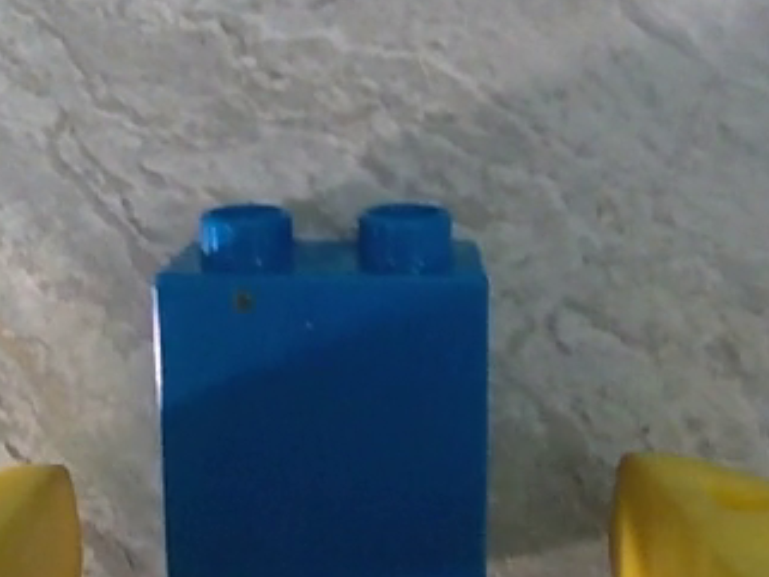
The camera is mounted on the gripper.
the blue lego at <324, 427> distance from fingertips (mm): 11
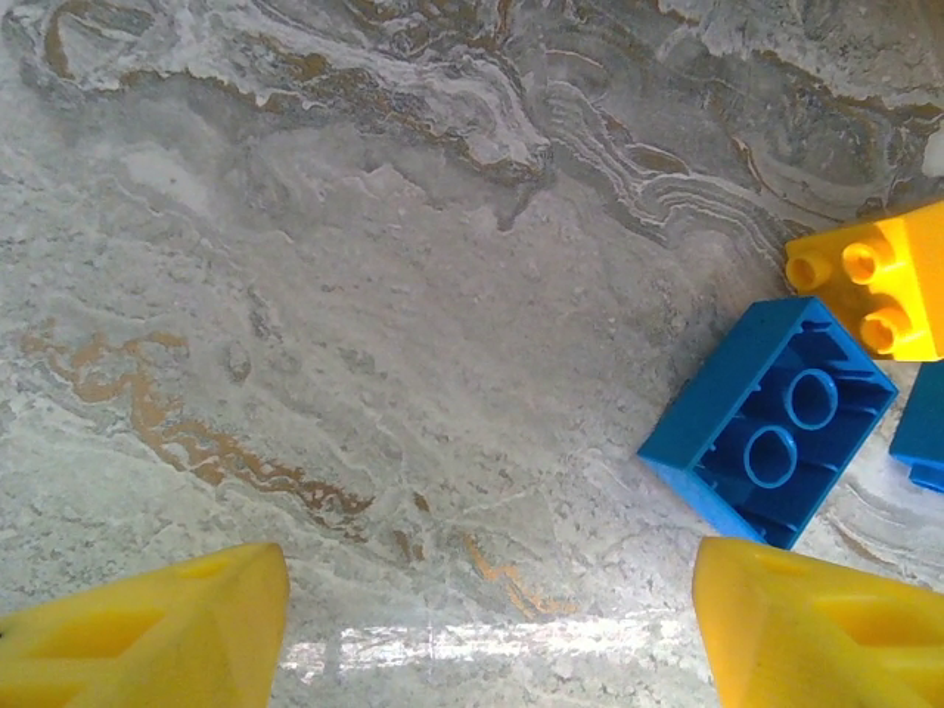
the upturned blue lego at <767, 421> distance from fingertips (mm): 72
